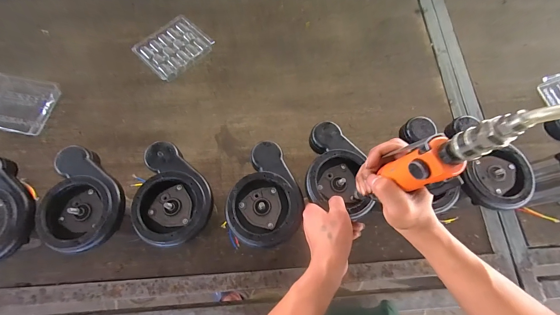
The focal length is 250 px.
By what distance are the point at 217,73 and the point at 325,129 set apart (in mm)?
407

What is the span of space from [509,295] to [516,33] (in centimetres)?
89.7

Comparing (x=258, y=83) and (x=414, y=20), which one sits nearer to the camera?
(x=258, y=83)

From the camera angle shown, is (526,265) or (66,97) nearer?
(526,265)

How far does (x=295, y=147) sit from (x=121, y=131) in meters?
0.44

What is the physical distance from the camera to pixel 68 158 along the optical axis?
417 millimetres

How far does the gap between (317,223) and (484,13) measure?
934 mm

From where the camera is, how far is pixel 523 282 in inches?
21.73

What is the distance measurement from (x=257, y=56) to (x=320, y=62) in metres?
0.18

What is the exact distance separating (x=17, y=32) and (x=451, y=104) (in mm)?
1236

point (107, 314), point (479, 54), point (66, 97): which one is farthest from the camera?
point (479, 54)

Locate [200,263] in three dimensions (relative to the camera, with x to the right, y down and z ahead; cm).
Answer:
(-17.3, 23.2, 55.4)

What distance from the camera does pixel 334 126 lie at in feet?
1.48

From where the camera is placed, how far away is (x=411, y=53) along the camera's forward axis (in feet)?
2.37

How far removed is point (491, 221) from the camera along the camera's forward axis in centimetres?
59.3

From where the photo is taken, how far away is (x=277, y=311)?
28.4cm

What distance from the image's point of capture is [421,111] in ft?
2.24

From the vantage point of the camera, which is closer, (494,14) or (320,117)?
(320,117)

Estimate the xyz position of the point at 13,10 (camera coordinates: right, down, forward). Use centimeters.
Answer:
(-77.3, -42.5, 73.8)

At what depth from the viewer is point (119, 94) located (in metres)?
0.68

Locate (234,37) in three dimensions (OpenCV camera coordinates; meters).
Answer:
(-0.133, -0.350, 0.743)

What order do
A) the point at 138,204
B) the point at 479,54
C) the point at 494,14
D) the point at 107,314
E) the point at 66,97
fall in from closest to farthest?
the point at 138,204 → the point at 107,314 → the point at 66,97 → the point at 479,54 → the point at 494,14

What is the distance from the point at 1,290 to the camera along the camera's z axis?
0.52 m
